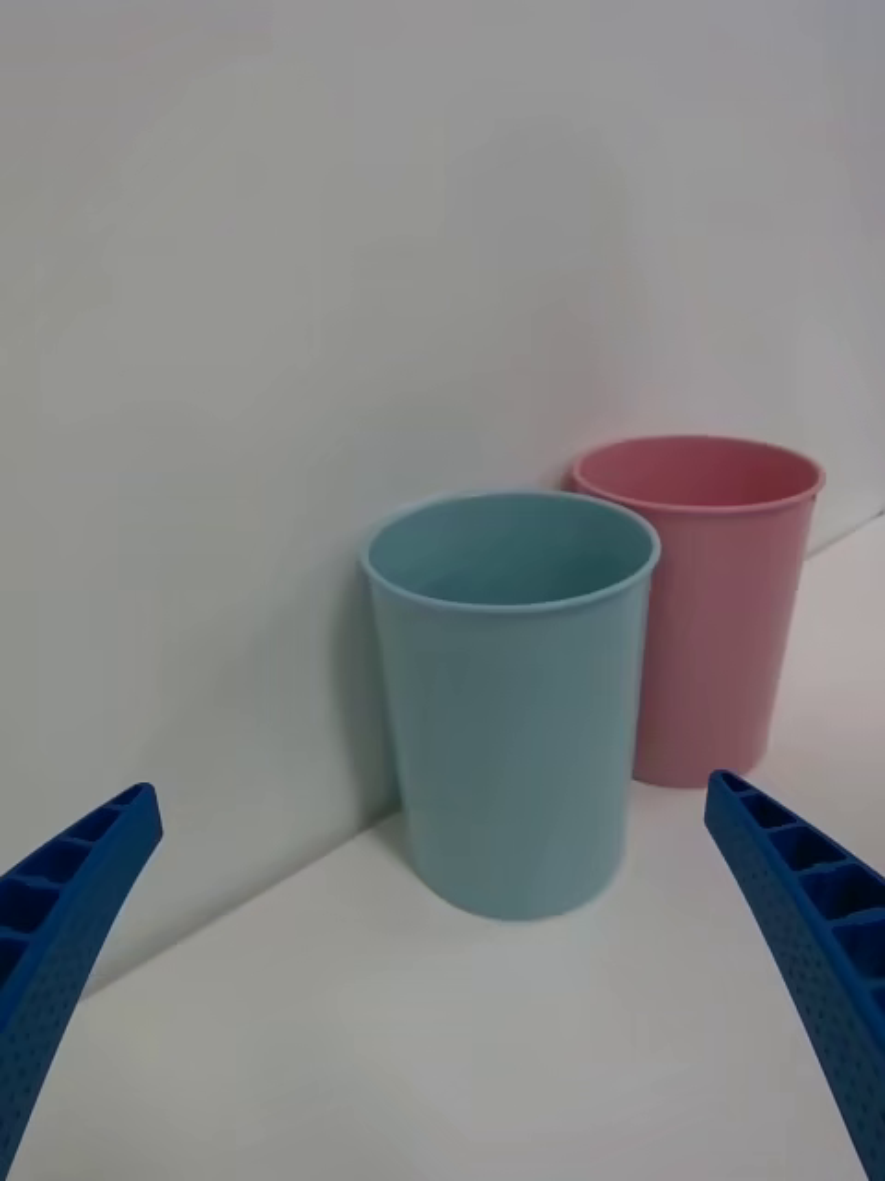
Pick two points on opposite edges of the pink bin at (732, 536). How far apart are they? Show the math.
Physical size ≈ 25.7 cm
Edge pixels: (688, 436), (758, 760)
Size in pixels = √((758 - 688)² + (760 - 436)²) = 331 px
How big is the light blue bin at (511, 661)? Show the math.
Physical size ≈ 26.8 cm
Edge pixels: (467, 908), (519, 492)
Size in pixels = √((519 - 467)² + (908 - 492)²) = 419 px
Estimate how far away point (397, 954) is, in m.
0.432
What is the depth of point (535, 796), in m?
0.402
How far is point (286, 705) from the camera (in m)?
0.460
